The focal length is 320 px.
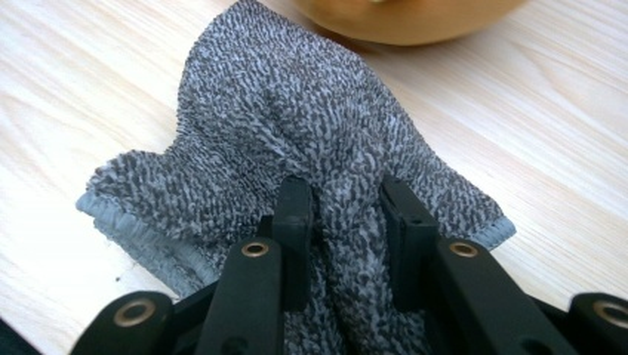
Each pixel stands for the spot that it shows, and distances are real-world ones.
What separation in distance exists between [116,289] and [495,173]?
0.603 feet

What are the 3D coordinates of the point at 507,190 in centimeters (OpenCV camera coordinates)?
(9.8, 0.6, 16.0)

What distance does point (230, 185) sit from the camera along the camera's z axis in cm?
10.5

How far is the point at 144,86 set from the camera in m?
0.166

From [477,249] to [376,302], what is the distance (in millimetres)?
27

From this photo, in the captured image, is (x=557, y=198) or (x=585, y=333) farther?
(x=557, y=198)

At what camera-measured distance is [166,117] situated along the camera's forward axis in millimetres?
161

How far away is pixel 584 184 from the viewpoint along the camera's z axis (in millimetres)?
165

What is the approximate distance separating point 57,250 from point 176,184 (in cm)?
8.4

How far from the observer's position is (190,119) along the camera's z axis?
121mm

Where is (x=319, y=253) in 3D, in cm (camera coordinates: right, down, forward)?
(0.2, 2.1, 9.1)

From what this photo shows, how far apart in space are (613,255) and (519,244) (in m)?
0.048

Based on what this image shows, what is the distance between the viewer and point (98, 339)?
0.051 meters

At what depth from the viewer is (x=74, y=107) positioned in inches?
6.27

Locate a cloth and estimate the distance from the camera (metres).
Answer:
[345,215], 0.087 metres

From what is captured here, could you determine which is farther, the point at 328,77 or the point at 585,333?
the point at 328,77

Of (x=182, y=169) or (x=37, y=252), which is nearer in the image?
(x=182, y=169)

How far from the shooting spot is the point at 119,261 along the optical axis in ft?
0.448
